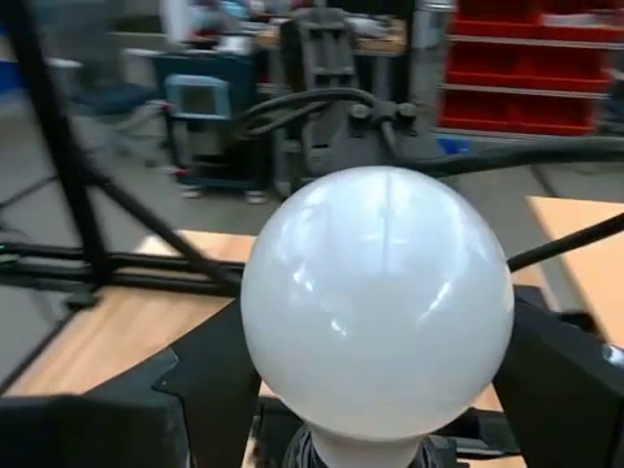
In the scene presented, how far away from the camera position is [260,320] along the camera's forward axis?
3.19 inches

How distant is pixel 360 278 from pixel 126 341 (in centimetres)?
64.0

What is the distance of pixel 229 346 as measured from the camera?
78mm

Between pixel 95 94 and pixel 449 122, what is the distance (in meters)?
2.618

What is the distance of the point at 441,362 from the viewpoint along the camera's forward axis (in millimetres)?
73

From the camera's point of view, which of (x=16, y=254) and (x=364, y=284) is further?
(x=16, y=254)

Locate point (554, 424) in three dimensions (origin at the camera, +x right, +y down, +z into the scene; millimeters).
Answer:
(43, 34, 72)

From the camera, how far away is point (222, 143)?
8.703 ft

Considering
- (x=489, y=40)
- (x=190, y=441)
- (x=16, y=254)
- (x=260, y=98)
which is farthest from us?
(x=489, y=40)

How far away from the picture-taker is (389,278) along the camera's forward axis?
0.246 feet

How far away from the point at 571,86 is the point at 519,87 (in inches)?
14.17

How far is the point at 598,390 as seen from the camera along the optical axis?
6.1 cm

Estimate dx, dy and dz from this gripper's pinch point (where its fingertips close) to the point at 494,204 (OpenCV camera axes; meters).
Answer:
(1.188, -0.211, 2.600)

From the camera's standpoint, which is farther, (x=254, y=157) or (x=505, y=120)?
(x=505, y=120)

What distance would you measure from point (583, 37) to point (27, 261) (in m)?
3.388

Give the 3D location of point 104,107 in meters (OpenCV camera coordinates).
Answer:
(-1.430, -0.876, 2.983)

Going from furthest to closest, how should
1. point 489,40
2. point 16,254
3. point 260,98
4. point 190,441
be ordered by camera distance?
point 489,40 > point 260,98 > point 16,254 > point 190,441

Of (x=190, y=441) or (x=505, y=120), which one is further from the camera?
(x=505, y=120)

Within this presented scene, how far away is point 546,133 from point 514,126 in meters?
0.252

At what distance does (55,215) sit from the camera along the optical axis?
2561mm

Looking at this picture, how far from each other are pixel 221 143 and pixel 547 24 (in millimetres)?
2353

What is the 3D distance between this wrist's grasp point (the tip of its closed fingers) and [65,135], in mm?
619

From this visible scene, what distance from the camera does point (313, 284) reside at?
0.252 ft

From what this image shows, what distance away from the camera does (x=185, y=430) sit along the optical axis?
0.200ft

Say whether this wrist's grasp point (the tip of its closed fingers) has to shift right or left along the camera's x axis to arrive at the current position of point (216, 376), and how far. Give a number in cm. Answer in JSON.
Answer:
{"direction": "left", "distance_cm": 3.2}

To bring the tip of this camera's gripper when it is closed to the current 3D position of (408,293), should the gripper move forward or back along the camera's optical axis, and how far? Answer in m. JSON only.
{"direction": "back", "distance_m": 0.034}

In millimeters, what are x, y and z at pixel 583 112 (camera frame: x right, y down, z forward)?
(2041, -916, 3045)
